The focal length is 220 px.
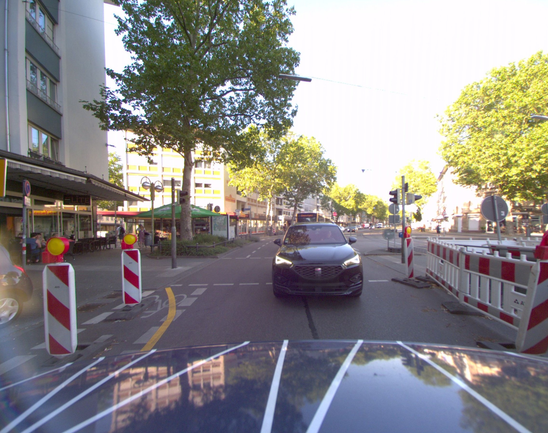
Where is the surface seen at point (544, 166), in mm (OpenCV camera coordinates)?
(28000, -5198, 21552)

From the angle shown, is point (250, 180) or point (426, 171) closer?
point (250, 180)

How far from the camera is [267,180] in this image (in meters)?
34.7

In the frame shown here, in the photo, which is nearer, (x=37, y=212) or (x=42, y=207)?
(x=37, y=212)

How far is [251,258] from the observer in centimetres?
1130

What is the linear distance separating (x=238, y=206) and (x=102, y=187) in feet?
96.9

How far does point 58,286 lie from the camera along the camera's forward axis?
2.50 meters

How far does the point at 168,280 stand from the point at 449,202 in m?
63.2

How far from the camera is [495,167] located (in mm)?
22849

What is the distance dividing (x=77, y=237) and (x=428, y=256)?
61.7 feet

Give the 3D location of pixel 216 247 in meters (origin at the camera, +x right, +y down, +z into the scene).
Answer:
(-3.26, 1.77, 12.70)

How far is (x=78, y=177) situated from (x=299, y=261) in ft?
32.3

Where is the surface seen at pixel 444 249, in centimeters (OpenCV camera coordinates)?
(376, 73, 462)

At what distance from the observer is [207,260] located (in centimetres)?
1064

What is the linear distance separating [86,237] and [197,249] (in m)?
10.3

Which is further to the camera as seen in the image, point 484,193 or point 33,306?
point 484,193

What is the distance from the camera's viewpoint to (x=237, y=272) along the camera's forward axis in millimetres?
8091

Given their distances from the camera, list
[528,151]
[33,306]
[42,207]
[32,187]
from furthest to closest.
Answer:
[528,151]
[42,207]
[32,187]
[33,306]

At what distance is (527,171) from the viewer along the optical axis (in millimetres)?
25809

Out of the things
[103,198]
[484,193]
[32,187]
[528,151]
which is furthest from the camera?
[484,193]

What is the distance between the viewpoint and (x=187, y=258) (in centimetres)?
1102

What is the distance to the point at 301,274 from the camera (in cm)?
375

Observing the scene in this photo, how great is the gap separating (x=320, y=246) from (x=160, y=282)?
16.8ft
